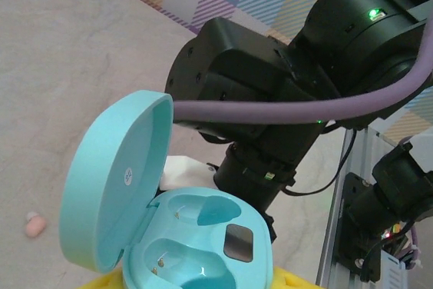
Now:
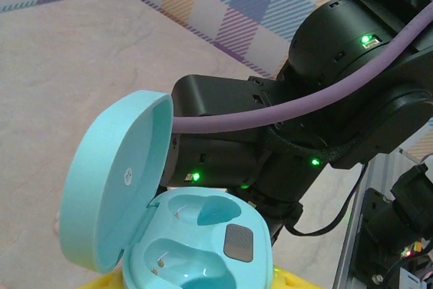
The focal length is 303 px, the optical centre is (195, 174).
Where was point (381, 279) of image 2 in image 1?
[362, 262]
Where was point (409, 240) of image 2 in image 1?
[388, 223]
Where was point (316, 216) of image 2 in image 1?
[299, 203]
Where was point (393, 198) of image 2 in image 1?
[373, 181]
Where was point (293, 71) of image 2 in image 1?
moved
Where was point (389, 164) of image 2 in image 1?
[367, 148]
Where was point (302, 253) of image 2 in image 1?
[287, 241]
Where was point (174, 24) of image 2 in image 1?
[147, 8]
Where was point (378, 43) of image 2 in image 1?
moved
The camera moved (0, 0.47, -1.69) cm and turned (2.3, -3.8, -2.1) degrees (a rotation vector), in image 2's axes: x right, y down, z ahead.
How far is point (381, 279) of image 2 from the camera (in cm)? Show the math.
Same point in image 1: (362, 262)
Lens distortion: small
Corrected for the turn = (362, 262) rotated by (-2.3, 3.8, 2.1) degrees = (388, 286)
Parallax in x = 388 - 381 = 7 px, too small to triangulate
Depth by eye ≈ 40.8 cm
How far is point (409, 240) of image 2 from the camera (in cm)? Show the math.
Same point in image 1: (388, 223)
Lens distortion: small
Corrected for the turn = (388, 223) rotated by (-2.3, 3.8, 2.1) degrees = (417, 246)
Parallax in x = 417 - 409 = 8 px, too small to triangulate
Depth by eye ≈ 42.3 cm
